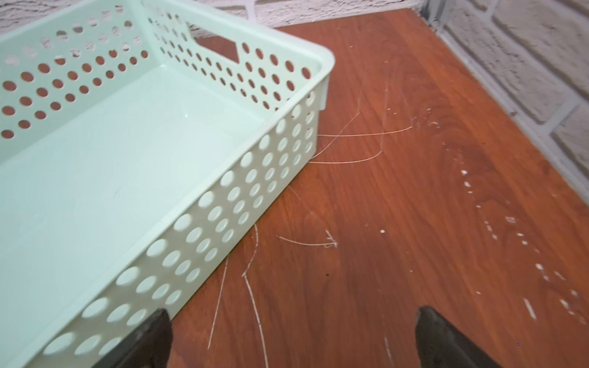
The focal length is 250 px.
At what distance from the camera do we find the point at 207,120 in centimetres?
26.4

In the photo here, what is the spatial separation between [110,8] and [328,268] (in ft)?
1.06

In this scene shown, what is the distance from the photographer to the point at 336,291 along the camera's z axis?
0.17 m

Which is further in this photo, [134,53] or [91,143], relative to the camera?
[134,53]

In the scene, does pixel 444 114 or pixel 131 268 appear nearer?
pixel 131 268

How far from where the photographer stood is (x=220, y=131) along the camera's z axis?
0.836 ft

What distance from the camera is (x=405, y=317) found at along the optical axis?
156 mm

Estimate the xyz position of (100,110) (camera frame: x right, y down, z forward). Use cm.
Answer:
(-21.6, -7.7, 28.8)

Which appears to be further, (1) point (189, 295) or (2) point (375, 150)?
(2) point (375, 150)

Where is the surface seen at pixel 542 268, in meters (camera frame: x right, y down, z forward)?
(0.165, 0.053, 0.165)

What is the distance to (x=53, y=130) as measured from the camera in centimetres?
27.4

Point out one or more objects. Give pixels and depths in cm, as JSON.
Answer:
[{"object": "mint-green perforated basket", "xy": [279, 146], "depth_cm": 16.0}]

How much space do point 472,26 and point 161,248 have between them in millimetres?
427

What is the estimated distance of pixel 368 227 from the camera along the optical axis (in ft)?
0.62

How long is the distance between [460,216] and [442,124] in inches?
3.70

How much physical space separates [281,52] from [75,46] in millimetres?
224

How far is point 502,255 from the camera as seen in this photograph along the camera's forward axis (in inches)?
6.75

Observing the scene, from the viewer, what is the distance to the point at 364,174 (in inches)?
8.48
